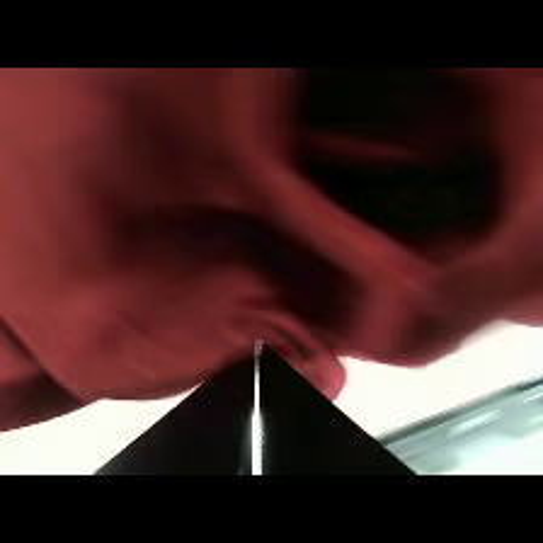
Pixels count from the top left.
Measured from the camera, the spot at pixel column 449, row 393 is 30 cm away.
